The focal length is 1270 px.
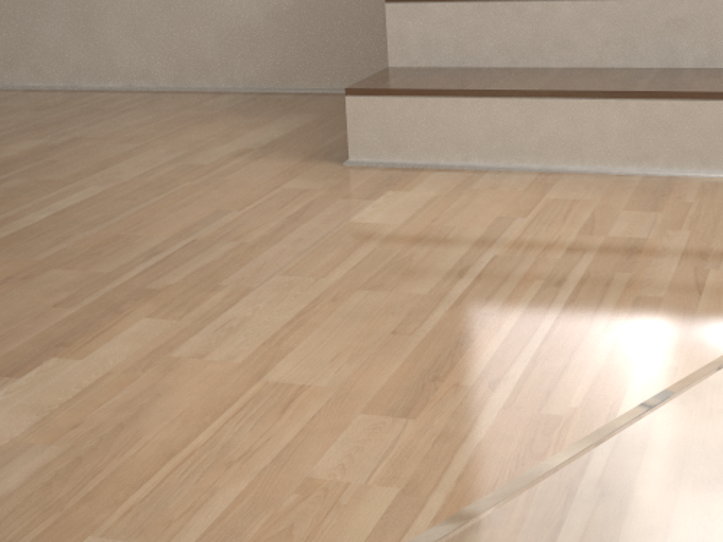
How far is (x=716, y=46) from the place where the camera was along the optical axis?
2.38 metres

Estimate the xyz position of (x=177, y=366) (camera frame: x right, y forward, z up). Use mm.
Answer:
(-215, 1542, -107)

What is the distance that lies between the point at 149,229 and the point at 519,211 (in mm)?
606

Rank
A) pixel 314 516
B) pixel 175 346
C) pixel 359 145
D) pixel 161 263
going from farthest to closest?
pixel 359 145 > pixel 161 263 > pixel 175 346 > pixel 314 516

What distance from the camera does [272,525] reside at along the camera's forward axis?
3.87 feet

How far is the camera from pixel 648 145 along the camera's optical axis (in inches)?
88.2

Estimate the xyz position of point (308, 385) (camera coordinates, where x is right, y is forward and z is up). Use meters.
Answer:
(-0.06, 1.46, -0.12)

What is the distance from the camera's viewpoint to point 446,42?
2.58 meters

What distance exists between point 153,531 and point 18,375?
1.44 ft

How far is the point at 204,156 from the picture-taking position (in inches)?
103

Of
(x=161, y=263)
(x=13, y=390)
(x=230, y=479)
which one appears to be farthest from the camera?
(x=161, y=263)

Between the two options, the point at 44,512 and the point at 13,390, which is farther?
the point at 13,390

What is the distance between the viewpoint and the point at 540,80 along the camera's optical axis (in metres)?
2.38

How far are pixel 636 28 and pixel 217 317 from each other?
1157 mm

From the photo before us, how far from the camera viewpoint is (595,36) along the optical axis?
2461 millimetres

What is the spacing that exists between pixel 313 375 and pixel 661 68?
124cm

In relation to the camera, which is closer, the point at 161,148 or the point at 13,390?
the point at 13,390

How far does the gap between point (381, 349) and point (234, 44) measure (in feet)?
6.27

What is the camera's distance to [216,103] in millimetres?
3186

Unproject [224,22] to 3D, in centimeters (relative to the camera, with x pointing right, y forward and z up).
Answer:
(-36, 329, 65)

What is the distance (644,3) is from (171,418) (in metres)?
1.42

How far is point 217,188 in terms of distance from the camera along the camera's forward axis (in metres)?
2.34

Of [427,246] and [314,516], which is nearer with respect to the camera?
[314,516]
